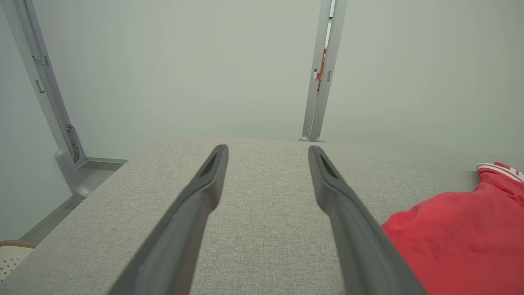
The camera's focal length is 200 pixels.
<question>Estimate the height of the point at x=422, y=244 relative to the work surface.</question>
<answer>Its height is 0.036m.</answer>
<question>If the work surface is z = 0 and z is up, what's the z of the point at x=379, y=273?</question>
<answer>It's 0.166m up.</answer>
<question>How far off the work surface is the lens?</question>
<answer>It's 0.220m up.</answer>
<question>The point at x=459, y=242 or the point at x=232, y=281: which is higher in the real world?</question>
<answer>The point at x=459, y=242 is higher.</answer>
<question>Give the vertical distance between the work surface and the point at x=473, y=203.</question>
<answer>Its height is 0.041m.</answer>
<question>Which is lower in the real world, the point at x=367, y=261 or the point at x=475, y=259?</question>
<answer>It's the point at x=475, y=259.</answer>
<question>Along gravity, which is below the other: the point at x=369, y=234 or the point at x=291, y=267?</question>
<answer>The point at x=291, y=267 is lower.</answer>
